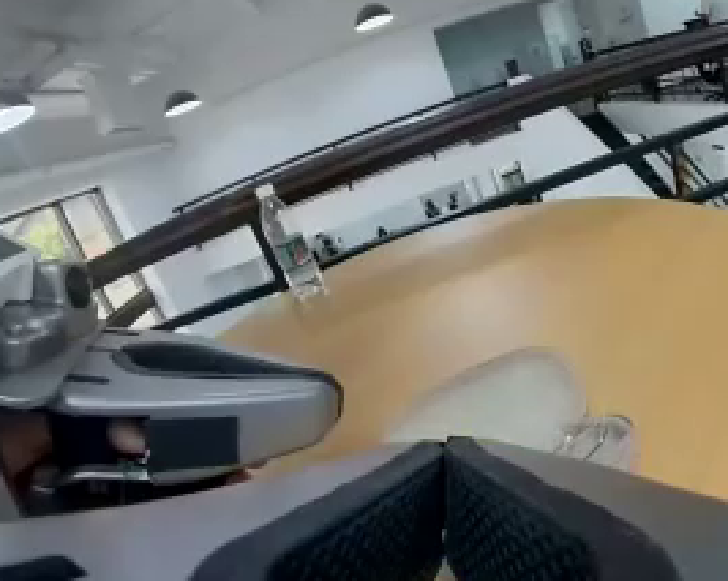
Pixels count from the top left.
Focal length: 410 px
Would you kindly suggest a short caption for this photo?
Gripper's view of a table beside railings

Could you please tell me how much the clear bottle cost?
Sorry, the photo can't show its price.

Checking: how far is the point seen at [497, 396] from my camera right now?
Relative to the camera, the point seen at [497, 396] sits at a depth of 32.2 cm.

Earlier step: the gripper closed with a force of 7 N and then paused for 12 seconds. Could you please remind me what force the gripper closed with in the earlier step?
The gripper closed with a force of 7 N.

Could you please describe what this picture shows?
A tilted view from a gripper camera shows a wooden-looking tabletop with a clear plastic bottle, a pale rounded object and a grey device on it, with railings, white walls and hanging lamps in the background.

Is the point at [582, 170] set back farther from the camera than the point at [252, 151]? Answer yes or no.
no

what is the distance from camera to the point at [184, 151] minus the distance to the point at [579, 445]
The point at [184, 151] is more remote from the camera than the point at [579, 445] by 582.5 cm.

